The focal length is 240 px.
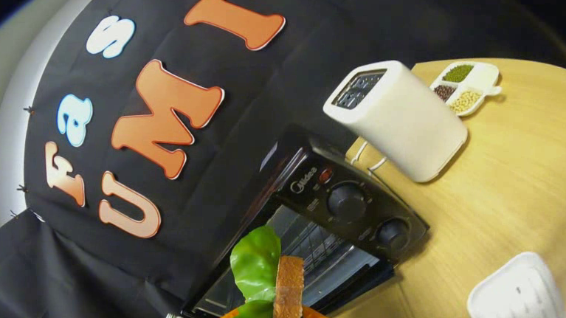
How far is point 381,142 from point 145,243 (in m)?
0.95

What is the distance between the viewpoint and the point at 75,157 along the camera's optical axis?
0.71 m

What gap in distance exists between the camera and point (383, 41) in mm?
575

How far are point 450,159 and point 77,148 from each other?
1106 mm

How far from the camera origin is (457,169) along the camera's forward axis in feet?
0.87

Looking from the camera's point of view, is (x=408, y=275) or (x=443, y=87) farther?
(x=443, y=87)

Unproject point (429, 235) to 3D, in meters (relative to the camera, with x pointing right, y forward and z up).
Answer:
(0.185, 0.246, -0.097)

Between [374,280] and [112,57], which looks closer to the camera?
[374,280]

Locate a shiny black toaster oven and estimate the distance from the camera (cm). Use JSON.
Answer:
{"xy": [331, 218], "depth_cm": 21.4}

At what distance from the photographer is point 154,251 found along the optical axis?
32.61 inches

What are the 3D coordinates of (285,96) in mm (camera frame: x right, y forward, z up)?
(8, 637, 197)

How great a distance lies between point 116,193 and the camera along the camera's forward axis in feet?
2.46

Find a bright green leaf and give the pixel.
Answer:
(255, 269)

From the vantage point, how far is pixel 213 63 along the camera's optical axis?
0.61 m

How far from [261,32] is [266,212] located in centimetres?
59.6

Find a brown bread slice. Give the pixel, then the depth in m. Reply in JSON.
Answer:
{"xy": [289, 302], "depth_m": 0.102}

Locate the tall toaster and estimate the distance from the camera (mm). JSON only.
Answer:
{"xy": [401, 118], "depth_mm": 263}

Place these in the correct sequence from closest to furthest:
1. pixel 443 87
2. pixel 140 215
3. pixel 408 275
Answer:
pixel 408 275
pixel 443 87
pixel 140 215

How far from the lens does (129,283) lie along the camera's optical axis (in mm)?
802

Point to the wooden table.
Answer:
(527, 170)

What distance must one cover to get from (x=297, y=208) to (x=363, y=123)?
14.7 centimetres

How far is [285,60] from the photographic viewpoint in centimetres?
60.8
